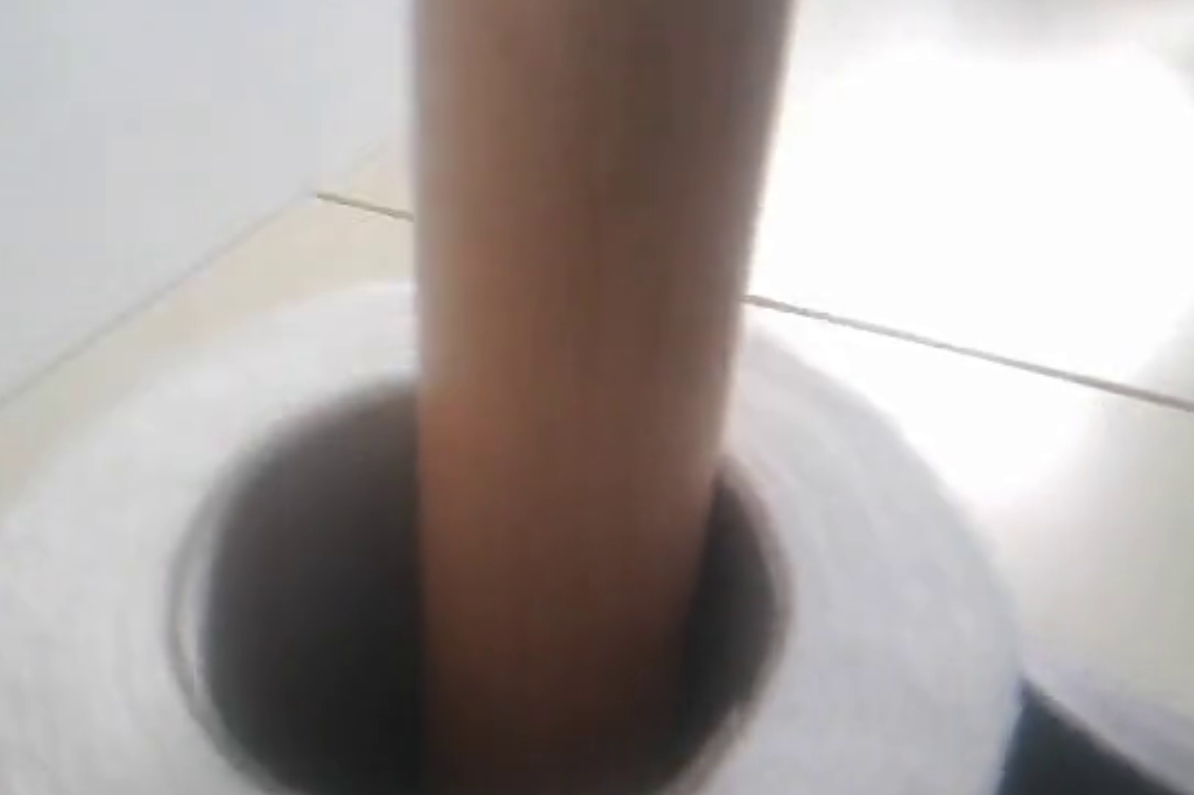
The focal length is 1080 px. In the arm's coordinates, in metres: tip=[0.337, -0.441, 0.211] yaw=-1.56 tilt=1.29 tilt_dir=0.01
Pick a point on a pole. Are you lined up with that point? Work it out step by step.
Pole: pixel (591, 256)
Spot straight below the gripper: below the image
Offset right in the image ≈ 0.003 m
Offset up in the image ≈ -0.019 m (measured parallel to the ground, though from here the point appears above the landing spot)
Image right, in the arm's axes = (cos(yaw), sin(yaw)) = (cos(-1.56), sin(-1.56)) = (0.011, -1.000)
Image up, in the arm's axes = (-sin(yaw), cos(yaw)) = (1.000, 0.011)
Move = offset right × image right + offset up × image up = 0.003 × (0.011, -1.000) + (-0.019) × (1.000, 0.011) = (-0.019, -0.003) m
Goal = tip + move = (0.337, -0.441) + (-0.019, -0.003) = (0.318, -0.444) m
Distance to move = √((-0.019)² + (-0.003)²) = 0.019 m
Lined up (within 0.02 m)? 0.019 < 0.02, so yes
